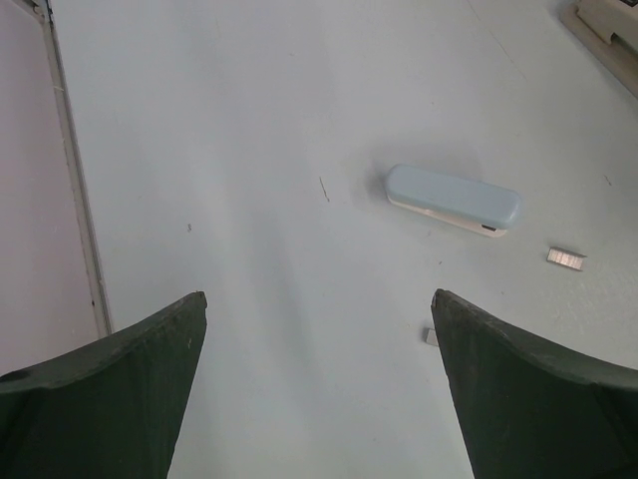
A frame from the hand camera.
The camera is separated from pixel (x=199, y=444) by 36cm.
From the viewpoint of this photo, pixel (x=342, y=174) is 37cm away.
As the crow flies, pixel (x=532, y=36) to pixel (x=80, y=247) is 50cm.
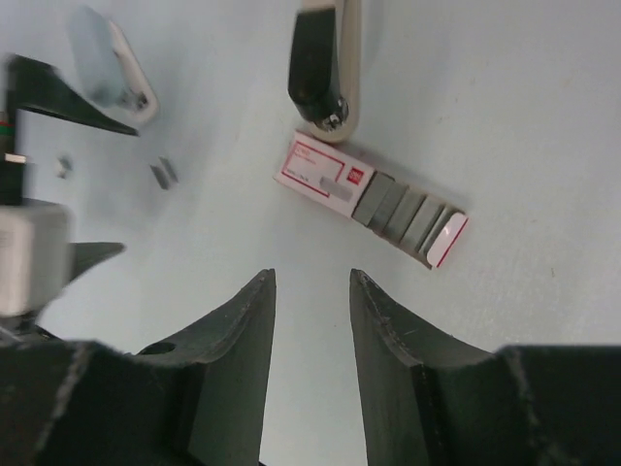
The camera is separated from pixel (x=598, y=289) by 22cm.
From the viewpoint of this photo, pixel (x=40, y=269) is 15cm away.
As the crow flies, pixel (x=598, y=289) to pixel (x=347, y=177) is 16cm.
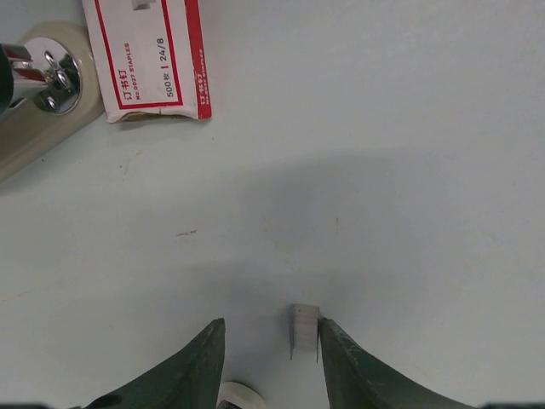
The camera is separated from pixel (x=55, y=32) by 12cm.
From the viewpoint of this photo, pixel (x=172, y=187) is 15cm away.
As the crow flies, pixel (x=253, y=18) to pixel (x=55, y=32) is 7cm.
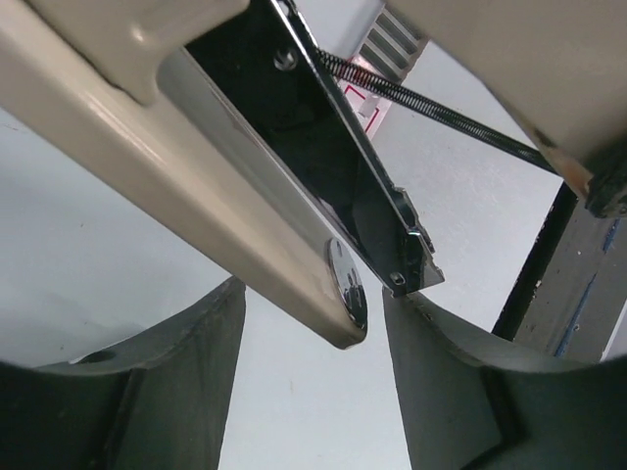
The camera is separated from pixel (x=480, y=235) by 31cm.
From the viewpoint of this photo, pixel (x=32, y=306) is 19cm away.
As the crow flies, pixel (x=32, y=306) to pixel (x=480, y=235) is 30cm.
